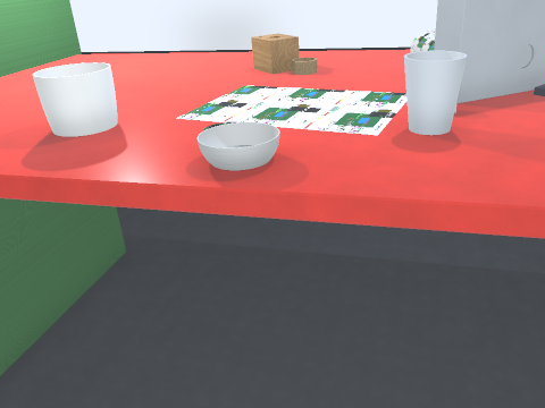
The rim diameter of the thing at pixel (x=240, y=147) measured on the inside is 8.8 cm.
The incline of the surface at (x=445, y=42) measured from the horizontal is 90°.
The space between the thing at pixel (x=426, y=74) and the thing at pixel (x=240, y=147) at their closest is 16.4 cm.
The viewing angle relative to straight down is 64°.
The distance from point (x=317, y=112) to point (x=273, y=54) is 29.6 cm.
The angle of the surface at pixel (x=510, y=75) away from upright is 0°.
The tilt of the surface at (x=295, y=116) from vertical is 90°.
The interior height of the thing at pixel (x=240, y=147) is 2.5 cm.
